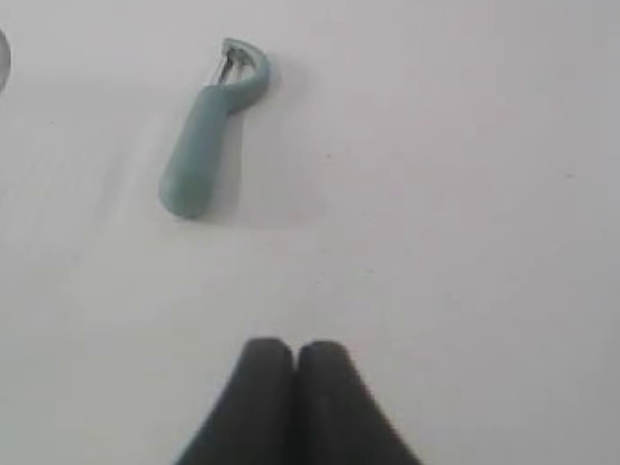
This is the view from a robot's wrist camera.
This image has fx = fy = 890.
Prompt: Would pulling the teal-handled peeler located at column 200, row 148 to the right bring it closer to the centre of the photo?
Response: Yes

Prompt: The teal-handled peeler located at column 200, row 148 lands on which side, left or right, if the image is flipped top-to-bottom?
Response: Left

